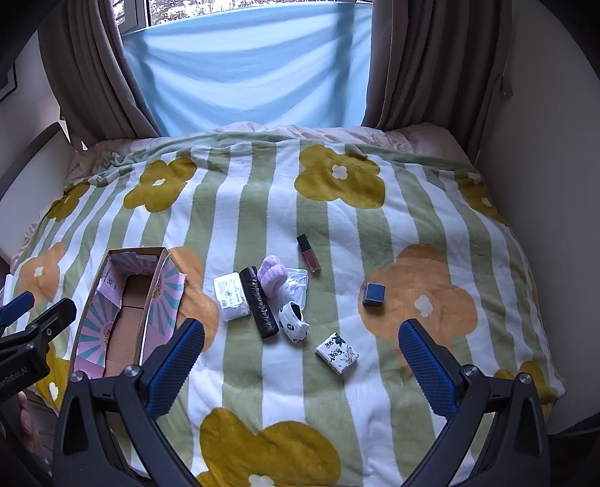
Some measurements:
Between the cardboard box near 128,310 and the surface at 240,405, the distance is 336 mm.
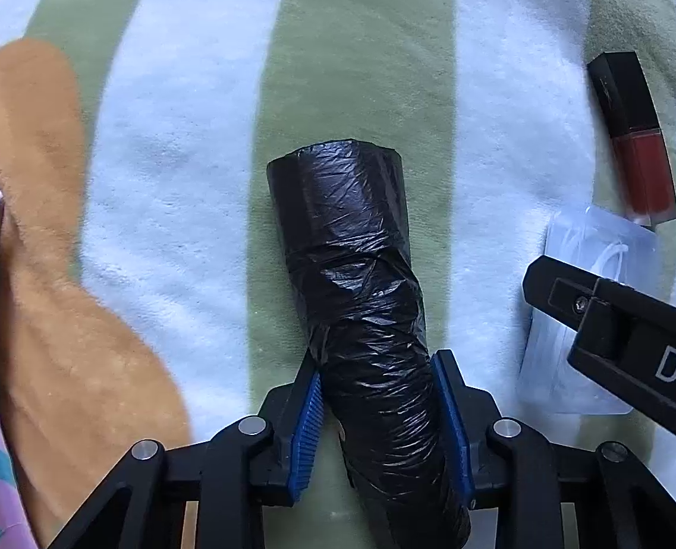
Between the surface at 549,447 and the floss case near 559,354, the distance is 66 mm.
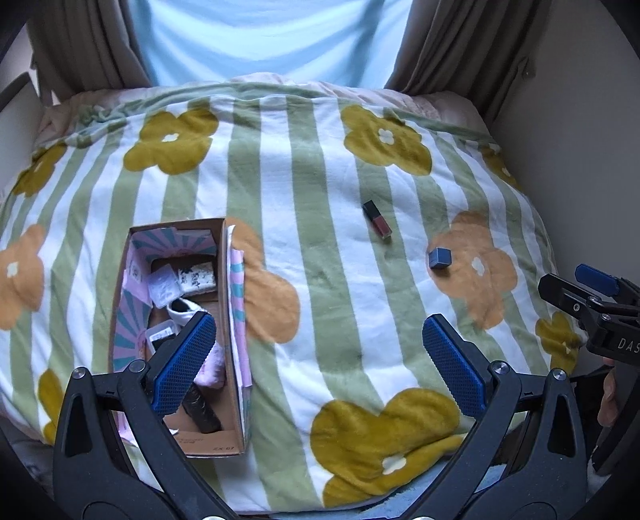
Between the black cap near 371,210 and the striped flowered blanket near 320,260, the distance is 152 mm.
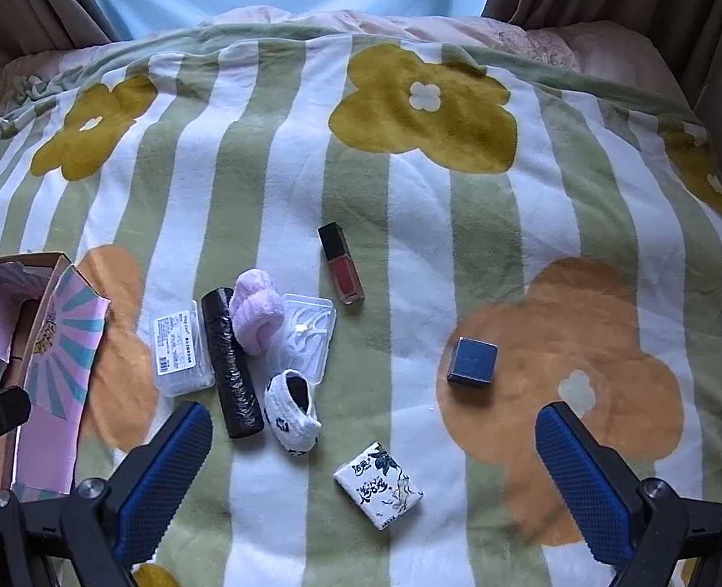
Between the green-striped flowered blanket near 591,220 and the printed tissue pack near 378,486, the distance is 339 mm.
